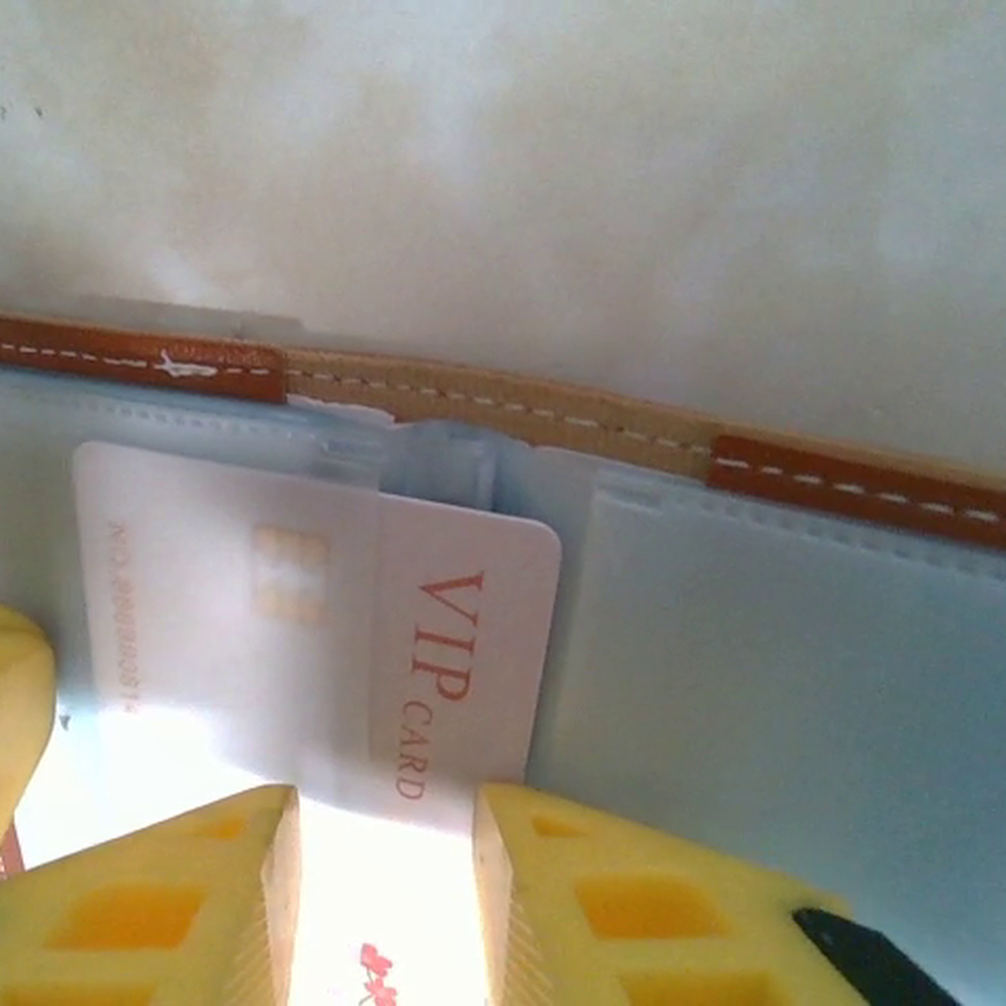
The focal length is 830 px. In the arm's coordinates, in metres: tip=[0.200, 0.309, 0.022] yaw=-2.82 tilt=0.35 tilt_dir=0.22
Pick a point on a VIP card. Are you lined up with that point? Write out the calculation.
VIP card: at (436, 627)
Going straight down, the gripper lands at: (398, 803)
Offset right in the image ≈ 0.004 m
Offset up in the image ≈ 0.025 m
Image right, in the arm's axes = (cos(yaw), sin(yaw)) = (cos(-2.82), sin(-2.82)) = (-0.949, -0.316)
Image up, in the arm's axes = (-sin(yaw), cos(yaw)) = (0.316, -0.949)
Move = offset right * image right + offset up * image up = 0.004 * (-0.949, -0.316) + 0.025 * (0.316, -0.949) = (0.004, -0.025) m
New position = tip + move = (0.200, 0.309) + (0.004, -0.025) = (0.204, 0.284) m
Length of the move = sqrt(0.004^2 + (-0.025)^2) = 0.025 m
Lined up (within 0.02 m)? 0.025 >= 0.02, so no
